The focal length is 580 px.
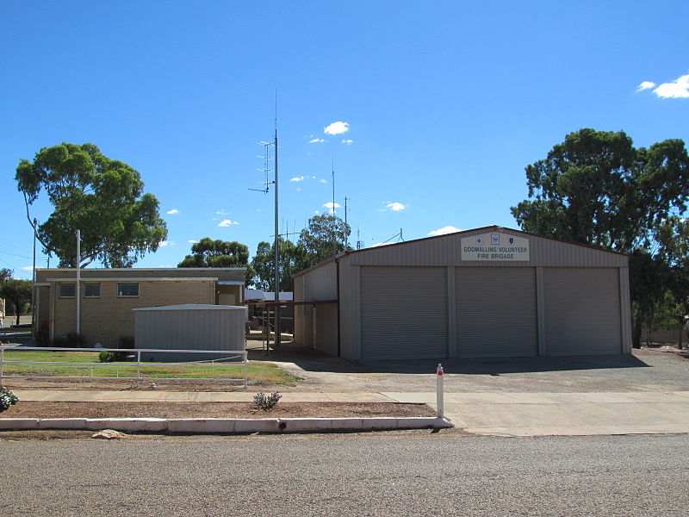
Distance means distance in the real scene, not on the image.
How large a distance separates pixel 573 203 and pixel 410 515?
1498 inches

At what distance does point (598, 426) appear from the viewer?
431 inches

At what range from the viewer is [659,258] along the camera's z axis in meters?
36.9

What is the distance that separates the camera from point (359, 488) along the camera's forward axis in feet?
19.7

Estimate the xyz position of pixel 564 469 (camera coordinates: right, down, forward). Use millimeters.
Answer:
(2687, 2572, 7129)

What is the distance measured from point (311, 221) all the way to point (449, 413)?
5760 centimetres

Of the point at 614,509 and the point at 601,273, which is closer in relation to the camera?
the point at 614,509

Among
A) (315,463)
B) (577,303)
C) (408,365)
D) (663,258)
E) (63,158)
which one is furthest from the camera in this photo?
(63,158)

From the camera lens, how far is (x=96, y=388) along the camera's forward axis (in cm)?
1290

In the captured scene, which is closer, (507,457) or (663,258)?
(507,457)

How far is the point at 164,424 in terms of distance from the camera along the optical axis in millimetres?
9461

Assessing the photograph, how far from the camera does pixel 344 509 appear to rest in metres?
5.31

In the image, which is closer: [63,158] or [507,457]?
[507,457]

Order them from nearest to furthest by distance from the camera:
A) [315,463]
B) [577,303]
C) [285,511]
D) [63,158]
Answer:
1. [285,511]
2. [315,463]
3. [577,303]
4. [63,158]

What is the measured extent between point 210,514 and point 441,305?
62.3 feet

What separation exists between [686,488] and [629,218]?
3544 centimetres

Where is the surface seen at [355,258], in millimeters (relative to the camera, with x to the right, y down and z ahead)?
(415, -17, 22484)

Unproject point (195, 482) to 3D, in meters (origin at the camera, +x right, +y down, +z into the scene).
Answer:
(-1.58, 2.37, 6.19)

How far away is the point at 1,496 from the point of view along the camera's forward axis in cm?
556

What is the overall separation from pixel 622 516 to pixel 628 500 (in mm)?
612

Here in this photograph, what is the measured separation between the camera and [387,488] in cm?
609

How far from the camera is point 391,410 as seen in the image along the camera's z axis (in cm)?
1124

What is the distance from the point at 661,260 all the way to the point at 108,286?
3235cm
